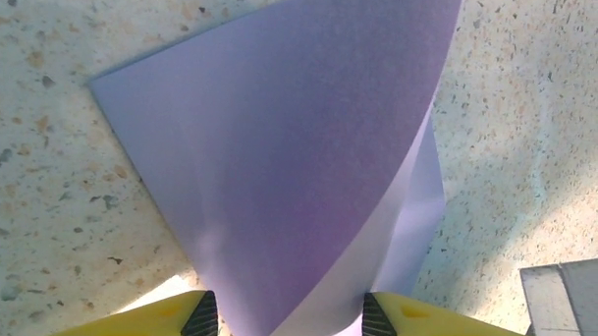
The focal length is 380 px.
<question>How far is it, along the gripper's heading, from the fingertips to the paper near x=274, y=133?</question>
<answer>0.024 meters.</answer>
<question>Which way and how far, horizontally and vertically, to line the fingers up with the paper near x=274, y=133?</question>
<answer>Left 0.004 meters, up 0.037 meters.</answer>
